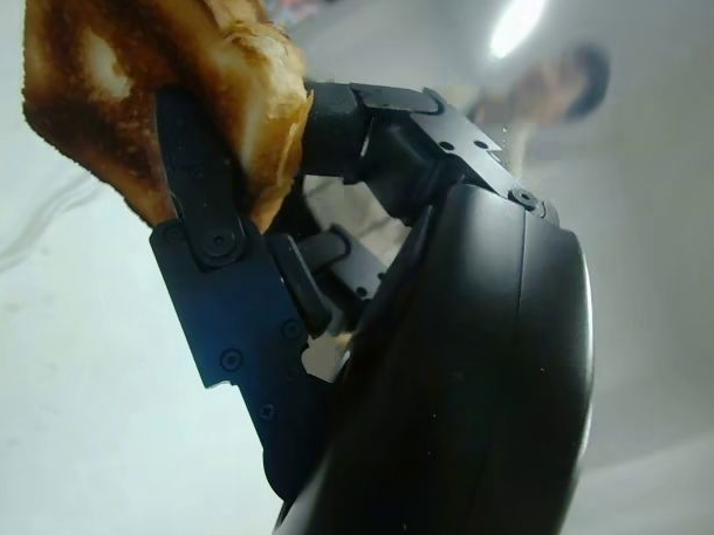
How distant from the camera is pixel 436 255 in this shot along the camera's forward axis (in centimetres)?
6.7

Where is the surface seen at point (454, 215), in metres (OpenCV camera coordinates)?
(0.020, -0.010, 0.072)

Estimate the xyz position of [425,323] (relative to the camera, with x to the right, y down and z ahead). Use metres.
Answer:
(0.012, 0.010, 0.060)

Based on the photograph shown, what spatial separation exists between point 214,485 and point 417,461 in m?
0.47

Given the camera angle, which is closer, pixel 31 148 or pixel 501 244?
pixel 501 244

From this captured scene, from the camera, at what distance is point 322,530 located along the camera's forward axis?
0.05 meters

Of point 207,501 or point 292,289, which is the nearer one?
point 292,289

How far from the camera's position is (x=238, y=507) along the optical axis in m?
0.43

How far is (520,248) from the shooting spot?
0.235 ft

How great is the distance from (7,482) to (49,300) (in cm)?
15.4

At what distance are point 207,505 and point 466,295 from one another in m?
0.47

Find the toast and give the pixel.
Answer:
(156, 97)

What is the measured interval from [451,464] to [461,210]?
4.6 cm

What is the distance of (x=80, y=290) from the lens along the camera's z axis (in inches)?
13.83

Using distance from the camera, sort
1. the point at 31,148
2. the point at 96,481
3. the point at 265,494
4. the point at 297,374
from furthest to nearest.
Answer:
the point at 265,494 > the point at 31,148 > the point at 96,481 > the point at 297,374

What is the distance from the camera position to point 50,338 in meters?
0.31

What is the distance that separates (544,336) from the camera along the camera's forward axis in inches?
2.51

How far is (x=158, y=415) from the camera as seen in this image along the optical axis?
1.258 feet
